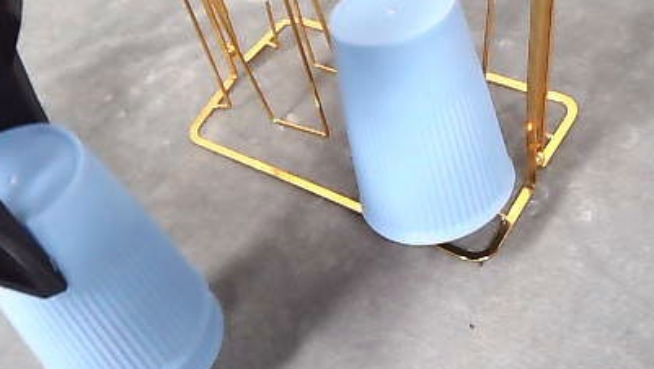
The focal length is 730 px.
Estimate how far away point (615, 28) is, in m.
0.478
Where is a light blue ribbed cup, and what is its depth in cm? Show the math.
Position in the image: (128, 338)
Endpoints: (16, 329), (147, 214)
Span in the image = √((147 − 16)² + (329 − 214)²) = 174 px
Physical span ≈ 6.9 cm
Depth = focal length × physical span ÷ span in the image = 730 × 6.9 ÷ 174 = 28.9 cm
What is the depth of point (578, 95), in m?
0.454
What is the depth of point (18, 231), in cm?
25.9
